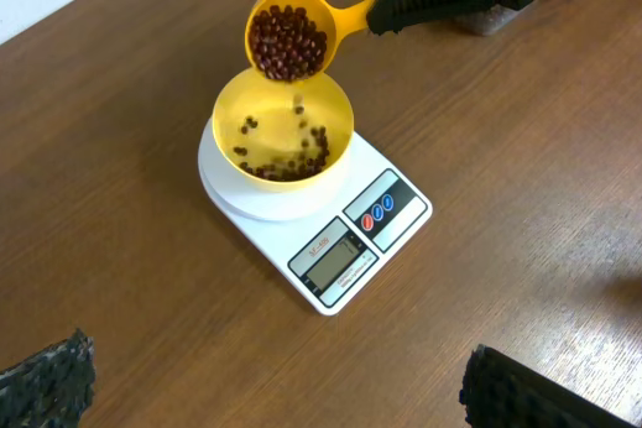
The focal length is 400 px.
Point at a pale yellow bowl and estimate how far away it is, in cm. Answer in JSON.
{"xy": [283, 128], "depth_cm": 38.3}
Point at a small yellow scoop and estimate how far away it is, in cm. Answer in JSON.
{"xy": [290, 40], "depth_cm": 27.9}
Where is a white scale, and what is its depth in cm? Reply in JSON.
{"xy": [314, 217], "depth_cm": 37.6}
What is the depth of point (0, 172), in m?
0.416
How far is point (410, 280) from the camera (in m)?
0.382
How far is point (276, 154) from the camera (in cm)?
37.5
